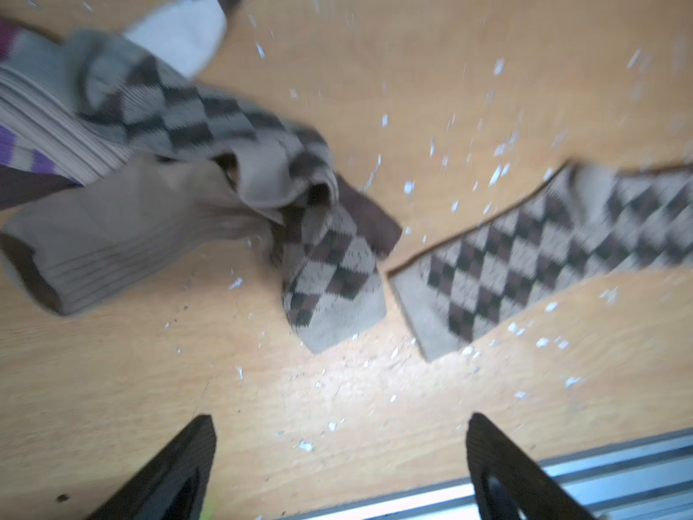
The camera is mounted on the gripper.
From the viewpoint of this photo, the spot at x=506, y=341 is 26 centimetres away.
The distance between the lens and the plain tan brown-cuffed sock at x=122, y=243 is 21 centimetres.
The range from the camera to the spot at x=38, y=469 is 21 centimetres.
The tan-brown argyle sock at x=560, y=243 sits 26 centimetres from the camera.
